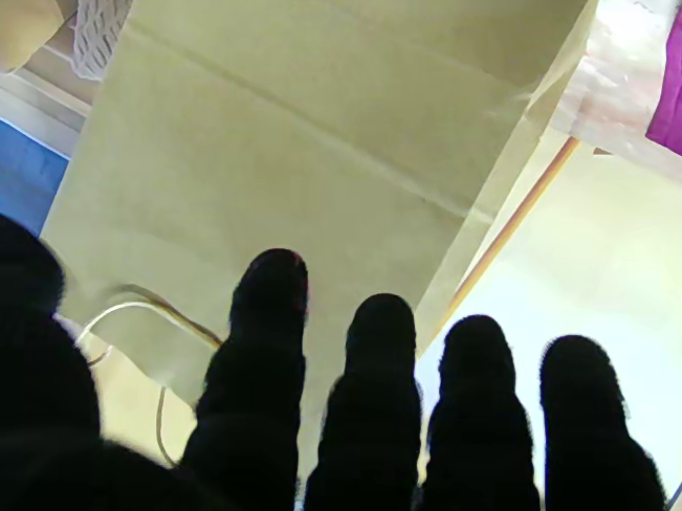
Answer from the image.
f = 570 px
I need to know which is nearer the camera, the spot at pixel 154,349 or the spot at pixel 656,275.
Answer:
The spot at pixel 154,349
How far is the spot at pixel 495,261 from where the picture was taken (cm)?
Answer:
About 66.6 centimeters
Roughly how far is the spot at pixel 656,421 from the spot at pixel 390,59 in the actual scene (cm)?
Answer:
About 53.8 centimeters
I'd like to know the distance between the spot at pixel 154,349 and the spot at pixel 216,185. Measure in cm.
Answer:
About 9.1 centimeters
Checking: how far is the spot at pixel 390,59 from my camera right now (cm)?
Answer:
About 25.9 centimeters
